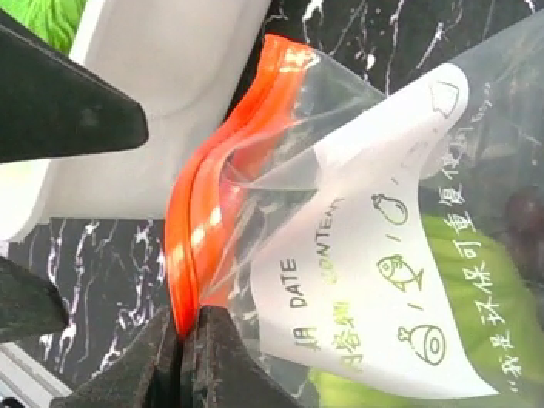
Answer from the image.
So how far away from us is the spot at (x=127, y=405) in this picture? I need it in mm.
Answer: 86 millimetres.
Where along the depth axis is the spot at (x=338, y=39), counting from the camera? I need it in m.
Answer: 0.432 metres.
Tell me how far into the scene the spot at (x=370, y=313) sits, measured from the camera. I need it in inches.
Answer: 5.9 inches.
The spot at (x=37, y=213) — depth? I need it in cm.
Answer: 39.2 centimetres.
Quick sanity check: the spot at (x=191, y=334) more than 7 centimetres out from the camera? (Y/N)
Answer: Y.
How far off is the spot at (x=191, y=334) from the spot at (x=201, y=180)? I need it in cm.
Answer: 3.2 centimetres.
